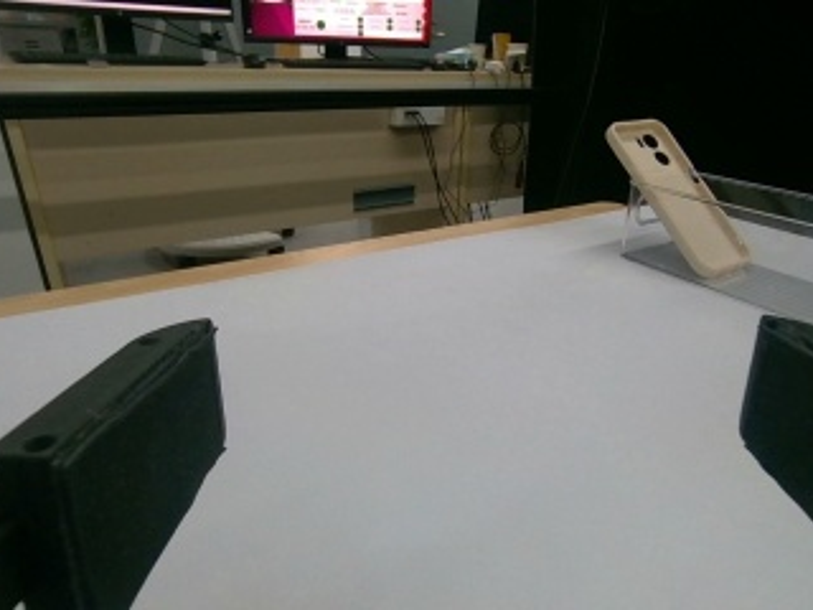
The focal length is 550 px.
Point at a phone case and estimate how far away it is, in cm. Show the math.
Pixel: (656, 161)
Edge pixels: (630, 124), (730, 274)
Span in pixels = √((730 − 630)² + (274 − 124)²) = 180 px
Actual span ≈ 17.2 cm
Depth = focal length × actual span / span in pixels = 550 × 17.2 / 180 = 52.6 cm
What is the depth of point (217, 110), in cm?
106.1
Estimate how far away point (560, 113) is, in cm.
153.4
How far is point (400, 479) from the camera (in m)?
0.240
